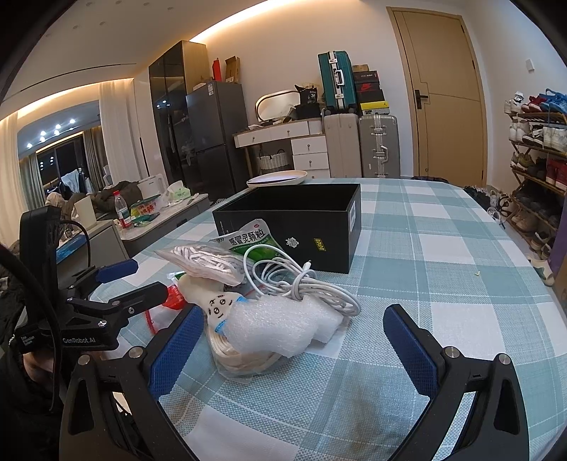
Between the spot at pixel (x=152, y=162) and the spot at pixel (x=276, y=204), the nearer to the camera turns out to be the spot at pixel (x=276, y=204).
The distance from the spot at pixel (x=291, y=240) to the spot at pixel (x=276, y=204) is 13.5 cm.
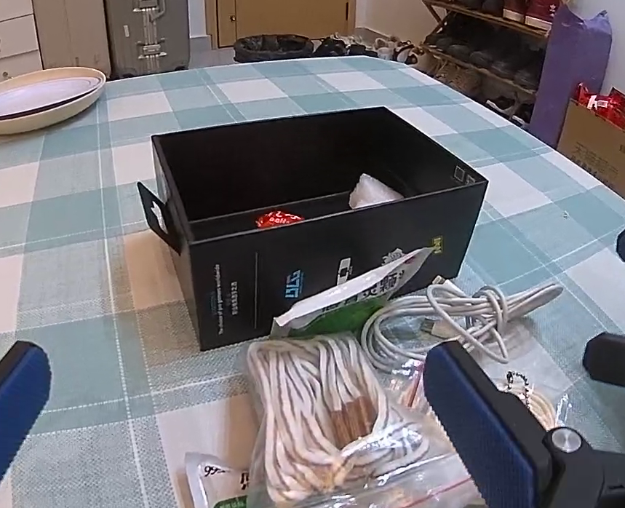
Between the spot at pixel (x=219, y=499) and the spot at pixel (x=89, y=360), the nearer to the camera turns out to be the spot at pixel (x=219, y=499).
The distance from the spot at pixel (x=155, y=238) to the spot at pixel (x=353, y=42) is 219.8 cm.
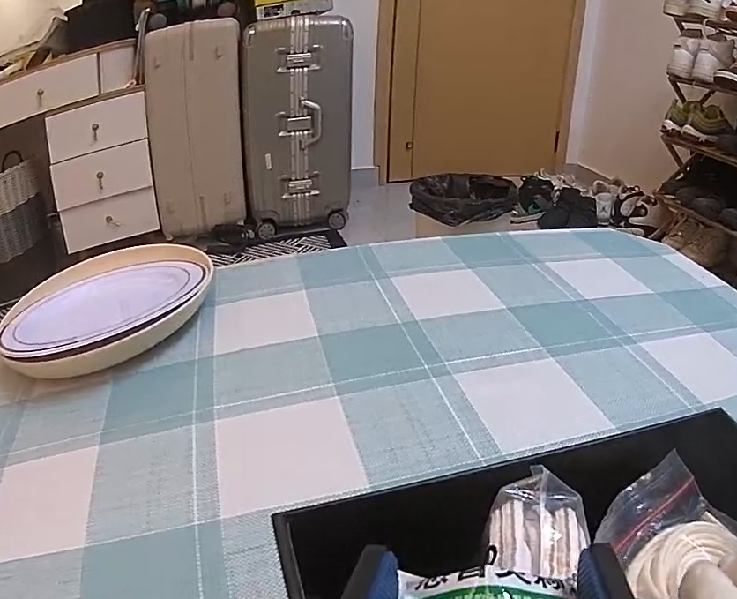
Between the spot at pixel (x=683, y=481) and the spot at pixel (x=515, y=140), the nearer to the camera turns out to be the spot at pixel (x=683, y=481).
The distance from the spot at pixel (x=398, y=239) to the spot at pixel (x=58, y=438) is 153.8 cm.
